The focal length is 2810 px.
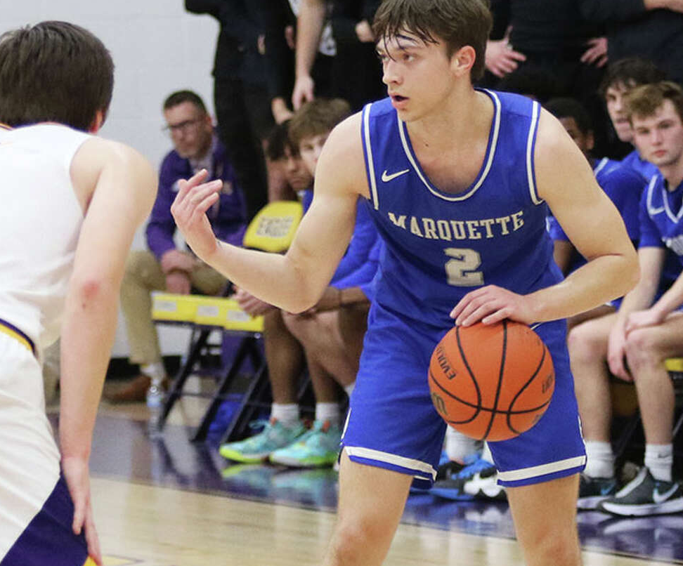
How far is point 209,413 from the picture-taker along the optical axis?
15.4 meters

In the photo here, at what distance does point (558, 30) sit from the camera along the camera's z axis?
13.0 metres

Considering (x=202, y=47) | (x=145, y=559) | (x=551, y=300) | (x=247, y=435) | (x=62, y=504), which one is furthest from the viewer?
(x=202, y=47)

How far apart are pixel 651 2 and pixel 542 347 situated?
6.47m

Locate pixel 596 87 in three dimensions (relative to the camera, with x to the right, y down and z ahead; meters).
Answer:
(1.20, -0.92, 13.20)

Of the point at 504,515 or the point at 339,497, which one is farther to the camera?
the point at 504,515

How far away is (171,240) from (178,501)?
207 inches

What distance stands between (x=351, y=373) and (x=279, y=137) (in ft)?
5.20

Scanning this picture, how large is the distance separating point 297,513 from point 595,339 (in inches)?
56.0

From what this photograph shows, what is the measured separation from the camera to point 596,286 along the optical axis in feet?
20.0

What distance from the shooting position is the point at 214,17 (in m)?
17.5

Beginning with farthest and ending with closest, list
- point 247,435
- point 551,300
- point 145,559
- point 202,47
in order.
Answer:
point 202,47 → point 247,435 → point 145,559 → point 551,300

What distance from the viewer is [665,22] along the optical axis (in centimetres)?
1248

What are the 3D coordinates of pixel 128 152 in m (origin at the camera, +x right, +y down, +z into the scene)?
(-0.37, -0.23, 4.85)

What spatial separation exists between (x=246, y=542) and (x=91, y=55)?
5343 mm

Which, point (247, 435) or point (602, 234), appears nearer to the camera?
point (602, 234)

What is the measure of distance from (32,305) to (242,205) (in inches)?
471

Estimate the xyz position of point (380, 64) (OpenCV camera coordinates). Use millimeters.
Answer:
(199, -1113, 14351)

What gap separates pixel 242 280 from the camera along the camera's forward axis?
616 centimetres

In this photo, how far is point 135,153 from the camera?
192 inches

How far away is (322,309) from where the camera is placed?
41.9 ft

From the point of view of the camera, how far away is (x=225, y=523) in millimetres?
10801
